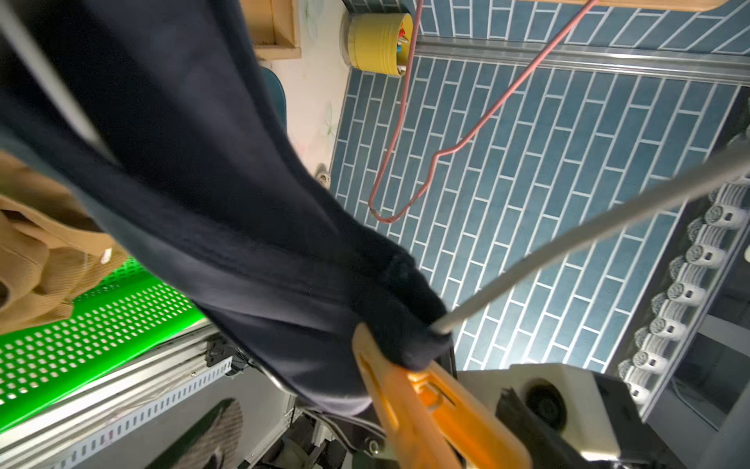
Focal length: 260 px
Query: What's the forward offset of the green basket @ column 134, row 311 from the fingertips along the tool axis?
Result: 23 cm or so.
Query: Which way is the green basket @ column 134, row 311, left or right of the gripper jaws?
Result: Left, that's it.
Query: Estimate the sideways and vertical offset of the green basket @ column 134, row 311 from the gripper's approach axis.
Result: It's 33 cm left and 15 cm down.
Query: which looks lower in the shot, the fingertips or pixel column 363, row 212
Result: The fingertips are lower in the shot.
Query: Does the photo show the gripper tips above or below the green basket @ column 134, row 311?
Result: The gripper tips appear below the green basket @ column 134, row 311 in the photo.
